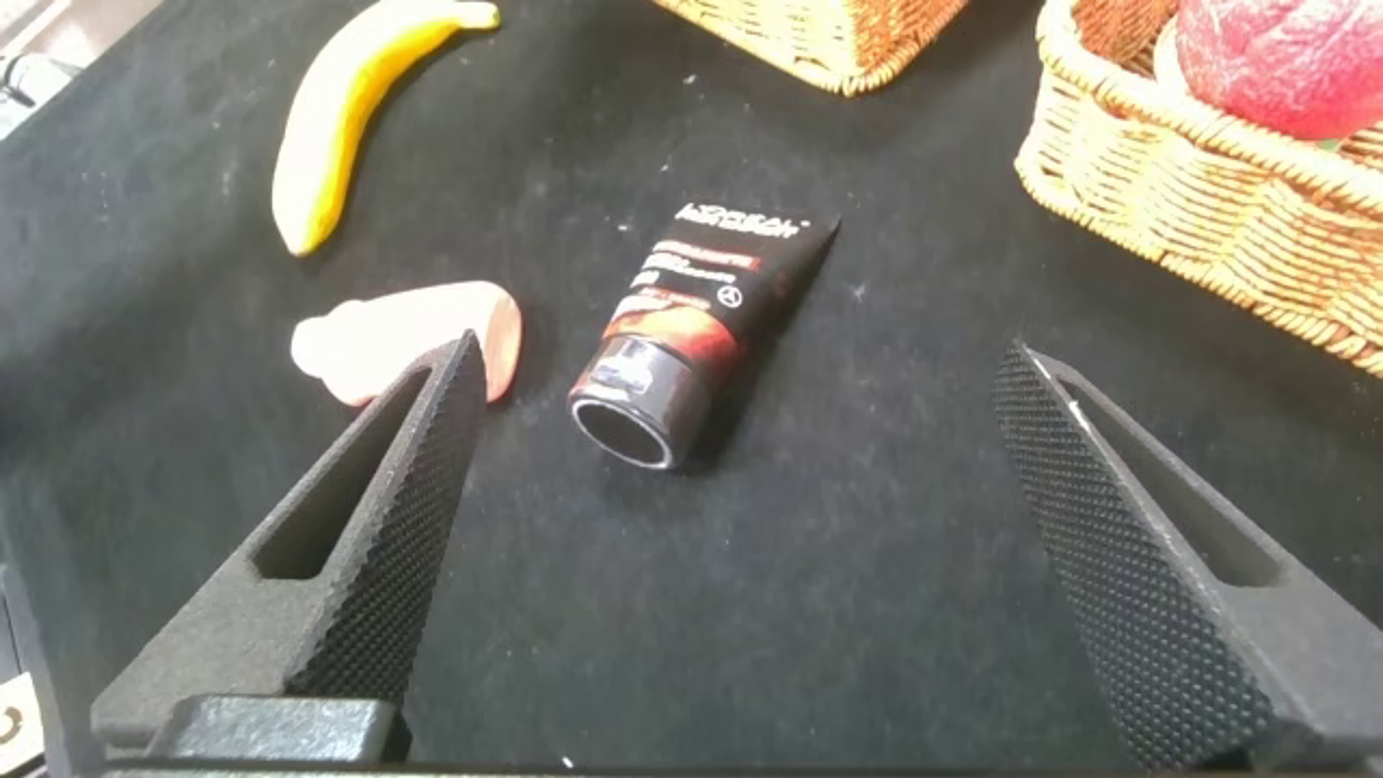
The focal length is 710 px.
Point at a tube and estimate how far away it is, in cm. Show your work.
Location: (731, 258)
Edge pixels: (637, 274), (745, 350)
Apparent size = sqrt((745 - 637)**2 + (350 - 274)**2) = 132 px
True size ~ 5.3 cm
Distance = focal length * true size / apparent size = 710 * 5.3 / 132 = 28.5 cm
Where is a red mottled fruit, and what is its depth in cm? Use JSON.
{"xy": [1280, 57], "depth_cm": 17.5}
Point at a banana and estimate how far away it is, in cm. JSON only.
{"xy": [368, 39], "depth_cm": 41.2}
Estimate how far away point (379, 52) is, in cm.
41.3
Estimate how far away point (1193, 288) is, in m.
0.24
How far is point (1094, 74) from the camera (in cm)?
21.0
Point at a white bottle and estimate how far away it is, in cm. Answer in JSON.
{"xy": [357, 344], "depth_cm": 31.7}
